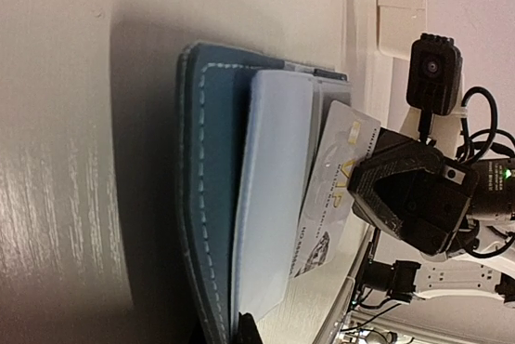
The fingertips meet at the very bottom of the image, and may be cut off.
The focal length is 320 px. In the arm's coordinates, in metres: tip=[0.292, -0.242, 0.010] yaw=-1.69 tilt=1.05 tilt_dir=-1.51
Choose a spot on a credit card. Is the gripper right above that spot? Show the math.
Credit card: at (330, 190)
Spot straight below the gripper: (206, 322)
Error right in the picture ≈ 0.079 m
Error up in the picture ≈ 0.025 m
Picture right, in the arm's axes = (cos(yaw), sin(yaw)) = (cos(-1.69), sin(-1.69)) = (-0.119, -0.993)
Picture up, in the arm's axes = (-sin(yaw), cos(yaw)) = (0.993, -0.119)
Move = error right · picture right + error up · picture up = 0.079 · (-0.119, -0.993) + 0.025 · (0.993, -0.119) = (0.015, -0.081) m
New position = tip + move = (0.292, -0.242) + (0.015, -0.081) = (0.307, -0.323) m
Length of the move = √(0.015² + (-0.081)²) = 0.082 m
Lined up (within 0.02 m)? 0.082 ≥ 0.02, so no
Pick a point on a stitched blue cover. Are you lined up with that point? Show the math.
Stitched blue cover: at (214, 180)
Spot straight below the gripper: (206, 322)
Error right in the picture ≈ -0.015 m (as if seen from straight overhead; perspective puts the point's pixel right of the landing spot)
Error up in the picture ≈ 0.057 m
Picture right, in the arm's axes = (cos(yaw), sin(yaw)) = (cos(-1.69), sin(-1.69)) = (-0.119, -0.993)
Picture up, in the arm's axes = (-sin(yaw), cos(yaw)) = (0.993, -0.119)
Move = error right · picture right + error up · picture up = -0.015 · (-0.119, -0.993) + 0.057 · (0.993, -0.119) = (0.058, 0.008) m
New position = tip + move = (0.292, -0.242) + (0.058, 0.008) = (0.350, -0.234) m
Length of the move = √(0.058² + 0.008²) = 0.059 m
Lined up (within 0.02 m)? 0.059 ≥ 0.02, so no
